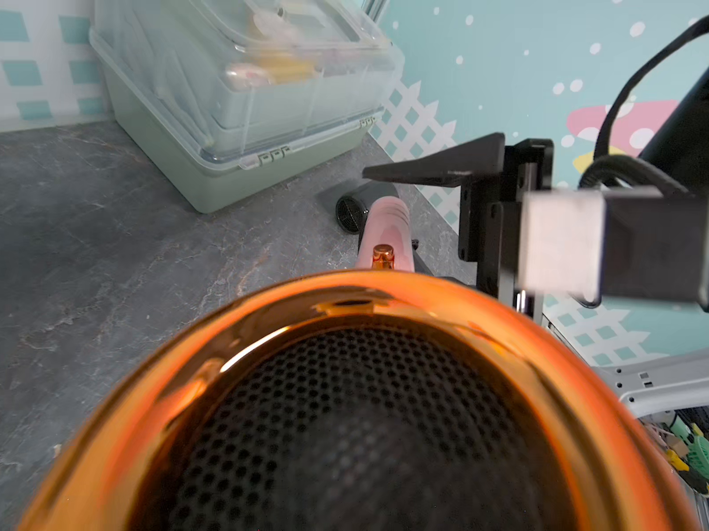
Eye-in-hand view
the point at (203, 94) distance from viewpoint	297 mm
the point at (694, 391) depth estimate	372 mm
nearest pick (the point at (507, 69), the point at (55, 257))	the point at (55, 257)
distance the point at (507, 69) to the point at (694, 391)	575 mm
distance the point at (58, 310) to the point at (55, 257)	58 mm
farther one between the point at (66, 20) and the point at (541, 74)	the point at (541, 74)
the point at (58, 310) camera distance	302 mm
